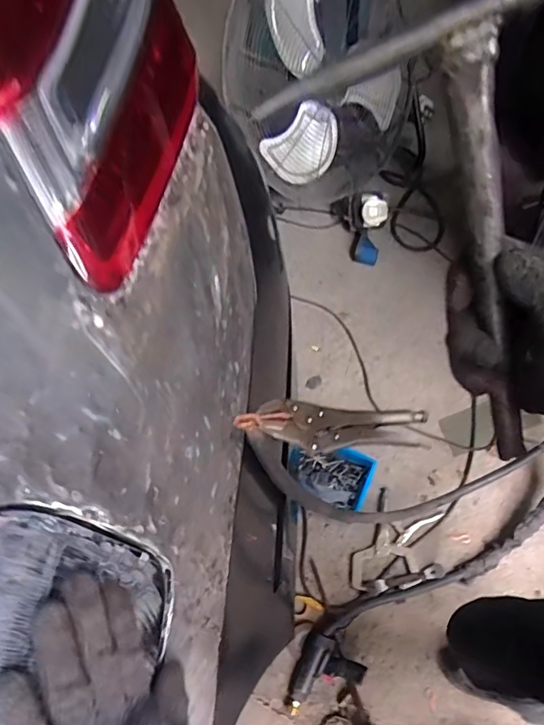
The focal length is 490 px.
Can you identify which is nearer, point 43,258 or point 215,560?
point 43,258

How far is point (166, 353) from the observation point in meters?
0.409

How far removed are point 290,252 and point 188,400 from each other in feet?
4.168

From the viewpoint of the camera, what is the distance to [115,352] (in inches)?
14.33

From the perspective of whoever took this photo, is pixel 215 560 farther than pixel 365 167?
No

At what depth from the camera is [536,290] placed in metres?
0.292

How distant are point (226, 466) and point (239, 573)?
0.692m

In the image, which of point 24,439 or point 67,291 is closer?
point 24,439

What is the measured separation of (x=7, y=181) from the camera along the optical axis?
35.6 cm

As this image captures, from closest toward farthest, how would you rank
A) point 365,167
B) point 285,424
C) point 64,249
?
point 64,249 < point 285,424 < point 365,167

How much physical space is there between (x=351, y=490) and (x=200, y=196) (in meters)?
0.867

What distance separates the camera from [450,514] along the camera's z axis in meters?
1.142

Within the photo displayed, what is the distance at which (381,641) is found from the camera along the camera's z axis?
1018mm

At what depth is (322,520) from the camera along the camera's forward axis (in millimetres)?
1181

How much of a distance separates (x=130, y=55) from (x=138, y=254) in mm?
152

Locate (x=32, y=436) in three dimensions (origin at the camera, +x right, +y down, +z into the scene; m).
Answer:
(-0.134, 0.049, 0.301)

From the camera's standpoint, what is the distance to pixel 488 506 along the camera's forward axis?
44.62 inches

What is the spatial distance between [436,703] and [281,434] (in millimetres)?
889

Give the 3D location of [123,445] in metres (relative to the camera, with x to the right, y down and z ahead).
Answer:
(-0.097, 0.062, 0.342)

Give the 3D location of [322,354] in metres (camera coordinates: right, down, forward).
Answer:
(0.158, 0.003, 1.486)

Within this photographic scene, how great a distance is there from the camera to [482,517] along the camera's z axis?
113.0 cm

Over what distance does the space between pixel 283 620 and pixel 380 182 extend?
4.863 ft

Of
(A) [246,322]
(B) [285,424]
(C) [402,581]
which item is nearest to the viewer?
(B) [285,424]
